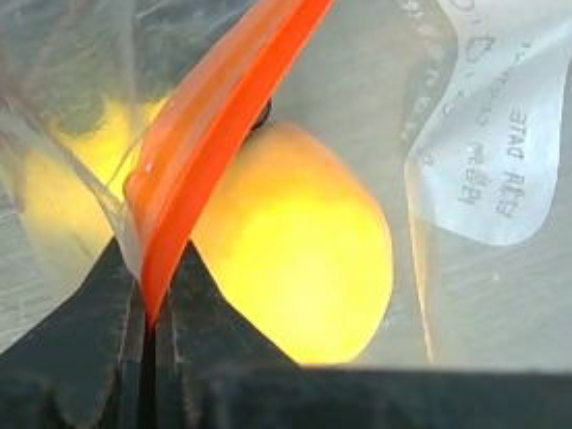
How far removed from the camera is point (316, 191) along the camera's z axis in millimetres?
287

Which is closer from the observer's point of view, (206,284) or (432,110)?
(206,284)

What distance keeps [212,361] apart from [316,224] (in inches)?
7.69

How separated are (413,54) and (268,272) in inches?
5.98

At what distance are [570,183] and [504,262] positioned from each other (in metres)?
0.05

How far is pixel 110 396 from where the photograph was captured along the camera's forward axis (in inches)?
2.92

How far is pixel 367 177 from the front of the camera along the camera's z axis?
388mm

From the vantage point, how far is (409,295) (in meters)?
0.41

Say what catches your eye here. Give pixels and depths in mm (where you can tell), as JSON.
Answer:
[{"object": "yellow fruit", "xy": [295, 237], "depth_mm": 278}, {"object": "orange-red zipper strip", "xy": [253, 54]}]

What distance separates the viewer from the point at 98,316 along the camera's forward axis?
10.0 centimetres

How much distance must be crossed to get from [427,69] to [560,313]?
14.0 centimetres

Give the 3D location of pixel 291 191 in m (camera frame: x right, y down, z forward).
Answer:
(0.001, -0.008, 0.284)

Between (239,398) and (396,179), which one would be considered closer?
(239,398)

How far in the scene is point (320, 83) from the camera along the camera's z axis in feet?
1.22

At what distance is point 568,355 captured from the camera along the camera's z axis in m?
0.43

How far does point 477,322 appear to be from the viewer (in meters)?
0.42

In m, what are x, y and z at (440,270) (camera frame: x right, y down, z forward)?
(0.072, 0.026, 0.406)

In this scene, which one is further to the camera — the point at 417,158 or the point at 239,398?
the point at 417,158
